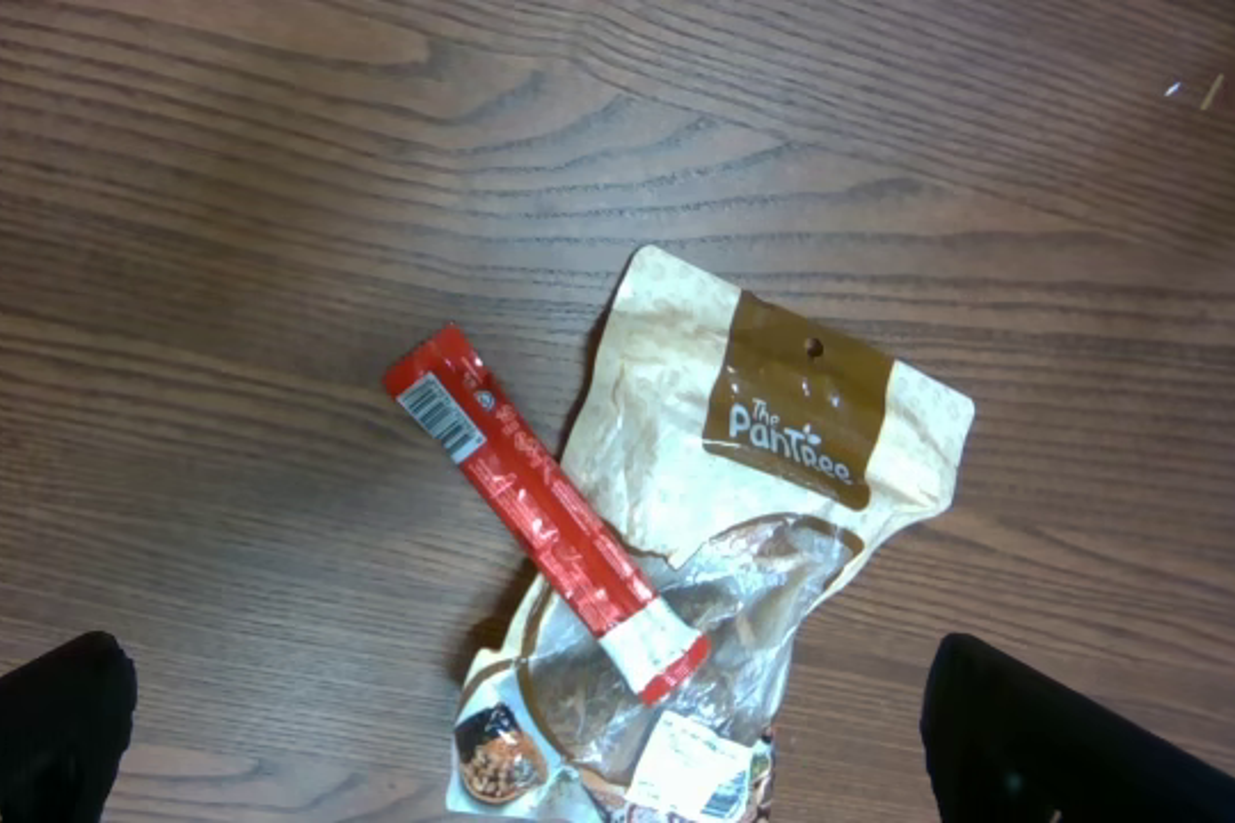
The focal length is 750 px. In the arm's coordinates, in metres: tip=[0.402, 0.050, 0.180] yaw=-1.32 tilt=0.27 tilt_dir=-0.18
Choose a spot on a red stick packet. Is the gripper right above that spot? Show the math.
Red stick packet: at (440, 385)
Where the gripper would land: (458, 403)
Offset right in the image ≈ -0.007 m
Offset up in the image ≈ 0.007 m
Image right, in the arm's axes = (cos(yaw), sin(yaw)) = (cos(-1.32), sin(-1.32)) = (0.248, -0.969)
Image up, in the arm's axes = (-sin(yaw), cos(yaw)) = (0.969, 0.248)
Move = offset right × image right + offset up × image up = -0.007 × (0.248, -0.969) + 0.007 × (0.969, 0.248) = (0.005, 0.009) m
Target = tip + move = (0.402, 0.050) + (0.005, 0.009) = (0.407, 0.059) m
Distance to move = √(0.005² + 0.009²) = 0.010 m
Lined up (within 0.02 m)? 0.010 < 0.02, so yes
